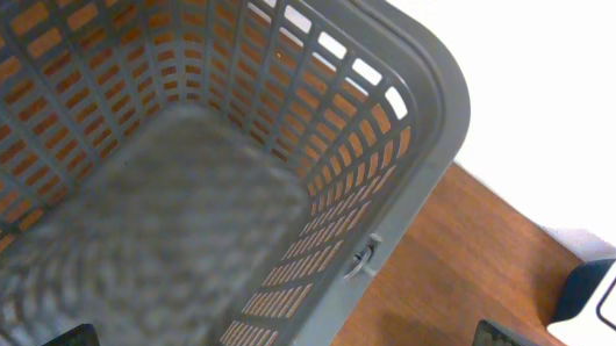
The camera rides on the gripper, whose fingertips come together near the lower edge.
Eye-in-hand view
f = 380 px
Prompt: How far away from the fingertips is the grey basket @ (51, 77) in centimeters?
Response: 32.2 cm away.

